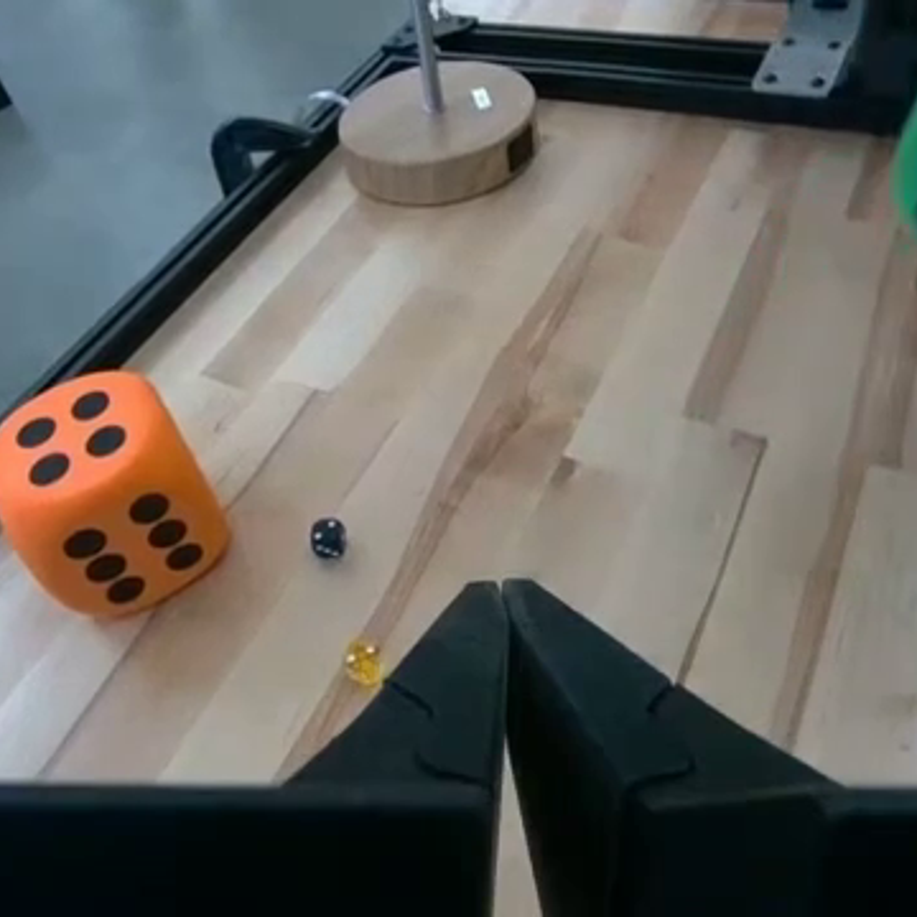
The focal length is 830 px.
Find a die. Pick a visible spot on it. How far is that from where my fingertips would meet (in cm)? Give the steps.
Where the fingertips would meet: pixel (504, 610), depth ~ 11.0 cm
Die: pixel (105, 505), depth ~ 33.2 cm
Ahead = object depth - fingertip depth = 33.2 - 11.0 = 22.2 cm
Right of the fingertips ~ -14.0 cm
Down from the fingertips ~ -0.3 cm
Straight-line distance = sqrt(ahead**2 + right**2 + down**2) = sqrt(22.2**2 + (-14.0)**2 + (-0.3)**2) = 26.2 cm
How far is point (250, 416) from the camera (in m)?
0.45
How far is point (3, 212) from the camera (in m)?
2.44
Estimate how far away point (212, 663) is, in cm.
36.1
